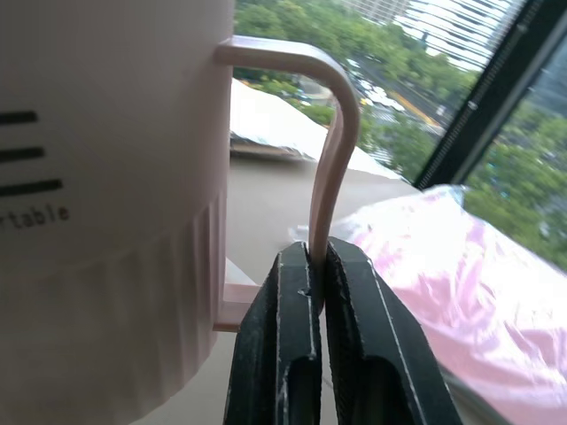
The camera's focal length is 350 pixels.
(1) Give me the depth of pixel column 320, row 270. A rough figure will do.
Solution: 89 millimeters
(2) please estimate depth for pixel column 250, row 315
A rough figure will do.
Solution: 69 millimeters
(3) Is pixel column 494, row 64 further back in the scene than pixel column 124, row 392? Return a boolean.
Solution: True
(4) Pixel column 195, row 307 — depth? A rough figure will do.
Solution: 100 millimeters
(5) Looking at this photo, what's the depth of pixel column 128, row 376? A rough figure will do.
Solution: 94 millimeters
